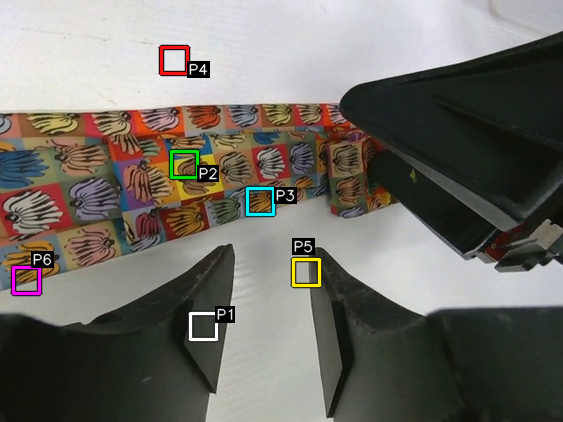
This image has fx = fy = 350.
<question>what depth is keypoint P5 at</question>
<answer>225 mm.</answer>
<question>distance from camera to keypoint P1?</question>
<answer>94 mm.</answer>
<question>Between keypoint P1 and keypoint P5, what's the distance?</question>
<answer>137 mm.</answer>
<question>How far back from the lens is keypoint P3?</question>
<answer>199 mm.</answer>
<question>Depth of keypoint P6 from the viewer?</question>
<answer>140 mm.</answer>
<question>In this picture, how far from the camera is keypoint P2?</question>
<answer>167 mm.</answer>
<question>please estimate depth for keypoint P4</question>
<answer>172 mm.</answer>
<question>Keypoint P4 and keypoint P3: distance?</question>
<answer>86 mm.</answer>
